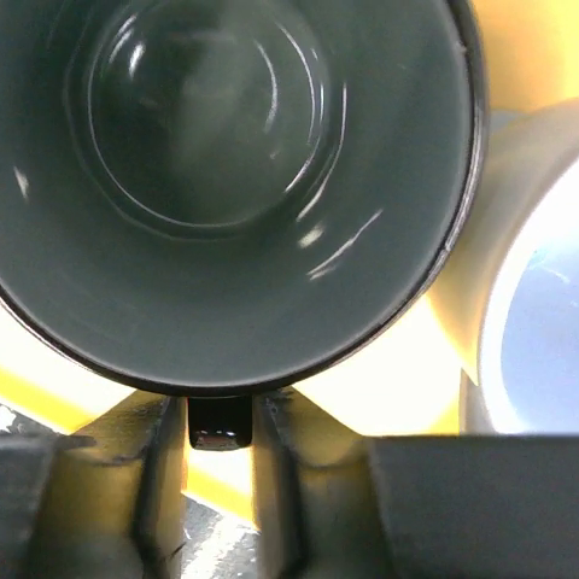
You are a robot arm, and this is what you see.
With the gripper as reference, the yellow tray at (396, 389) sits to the right.
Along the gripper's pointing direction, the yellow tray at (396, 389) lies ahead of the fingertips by 1.5 centimeters.
